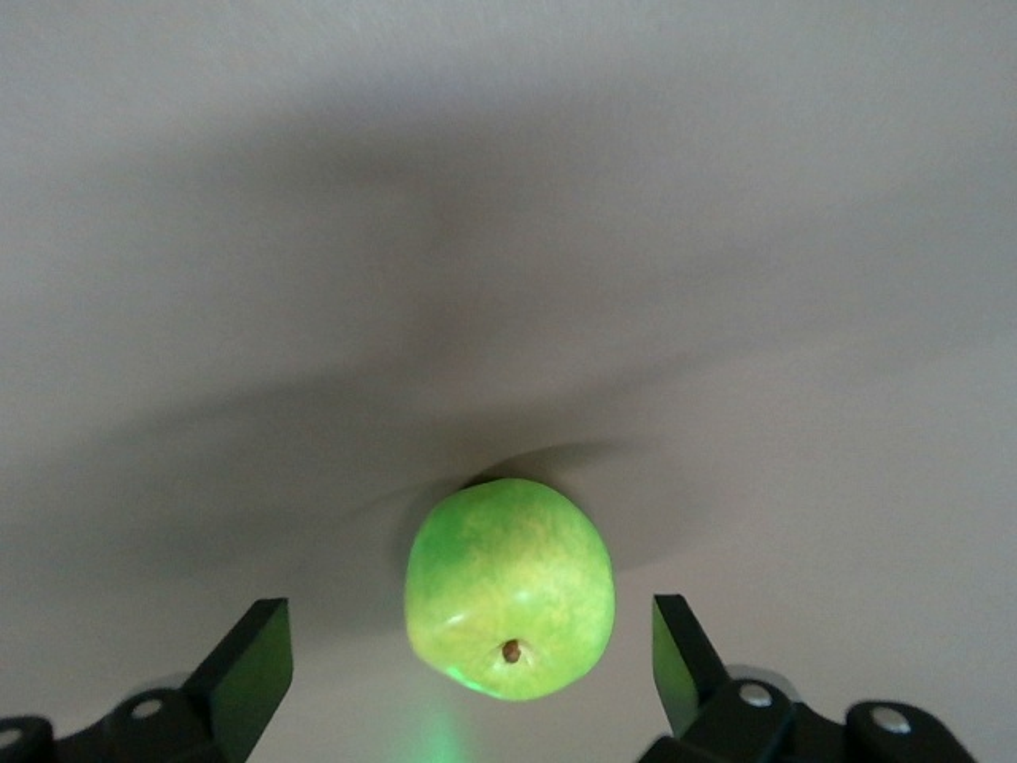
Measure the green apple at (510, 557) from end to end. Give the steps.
True span ≈ 8.4 cm
Edges: (510, 479), (510, 698)
Span in pixels = 698 - 479 = 219 px
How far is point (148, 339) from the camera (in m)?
0.218
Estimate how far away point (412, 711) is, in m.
0.348
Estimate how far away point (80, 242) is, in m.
0.199
